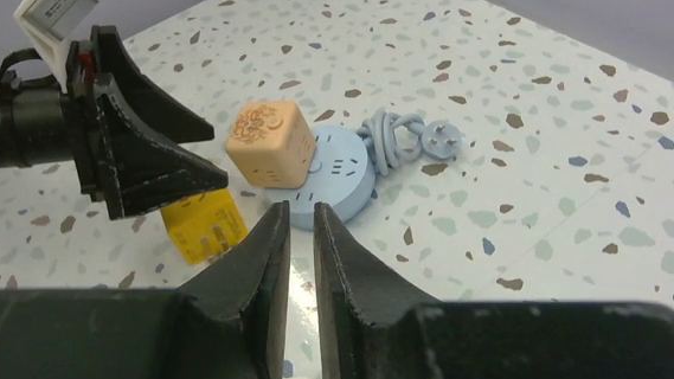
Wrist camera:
Q1. If the image gets a direction arrow showing which way the yellow cube seen at (204, 224) must move to reach the gripper, does it point left or right?
A1. right

Q2. Suppose you tipped the photo onto its side so its top edge faced right. Which of the peach socket cube seen at (269, 143) or the yellow cube seen at (204, 224) would sit nearer the left edge?
A2. the yellow cube

